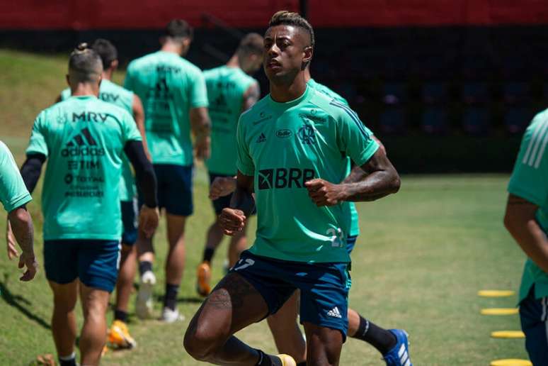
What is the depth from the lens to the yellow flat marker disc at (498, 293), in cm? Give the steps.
Opposite edges: (477, 293), (514, 293)
Physical span across the line of sight ≈ 36.5 cm
Span in the image = 514 - 477 = 37 px
Focal length ≈ 1970 px
Depth = focal length * physical span / span in the image = 1970 * 36.5 / 37 = 1943.4 cm
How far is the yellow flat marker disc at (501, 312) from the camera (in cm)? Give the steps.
Opposite edges: (480, 311), (518, 311)
Physical span across the line of sight ≈ 34.9 cm
Span in the image = 518 - 480 = 38 px
Depth = focal length * physical span / span in the image = 1970 * 34.9 / 38 = 1809.3 cm
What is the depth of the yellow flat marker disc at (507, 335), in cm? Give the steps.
Opposite edges: (490, 335), (524, 335)
Physical span across the line of sight ≈ 27.6 cm
Span in the image = 524 - 490 = 34 px
Depth = focal length * physical span / span in the image = 1970 * 27.6 / 34 = 1599.2 cm
